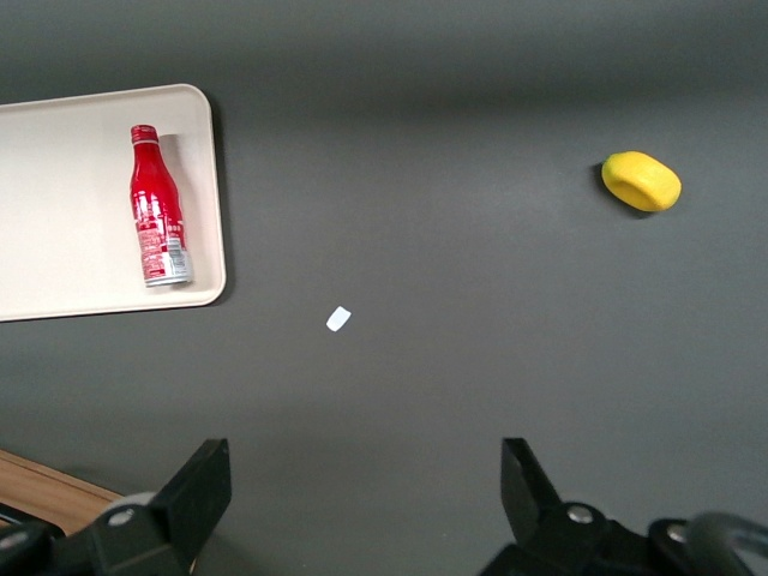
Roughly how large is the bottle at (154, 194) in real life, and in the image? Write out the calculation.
Physical size ≈ 18.8 cm
Opposite edges: (143, 125), (169, 284)
Size in pixels = √((169 − 143)² + (284 − 125)²) = 161 px
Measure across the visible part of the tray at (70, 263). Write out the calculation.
Physical size ≈ 27.2 cm
Opposite edges: (96, 95), (114, 311)
Size in pixels = √((114 − 96)² + (311 − 95)²) = 217 px
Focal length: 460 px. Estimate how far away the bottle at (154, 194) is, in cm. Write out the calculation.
Distance = focal length × physical size ÷ size in pixels = 460 × 18.8 ÷ 161 = 53.7 cm
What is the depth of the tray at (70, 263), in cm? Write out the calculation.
Distance = focal length × physical size ÷ size in pixels = 460 × 27.2 ÷ 217 = 57.7 cm
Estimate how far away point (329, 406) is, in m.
0.564
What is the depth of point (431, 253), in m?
0.551
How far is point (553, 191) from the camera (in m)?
0.539
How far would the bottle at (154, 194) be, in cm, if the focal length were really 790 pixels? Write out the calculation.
Distance = focal length × physical size ÷ size in pixels = 790 × 18.8 ÷ 161 = 92.2 cm
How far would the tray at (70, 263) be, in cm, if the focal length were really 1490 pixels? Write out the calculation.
Distance = focal length × physical size ÷ size in pixels = 1490 × 27.2 ÷ 217 = 186.8 cm
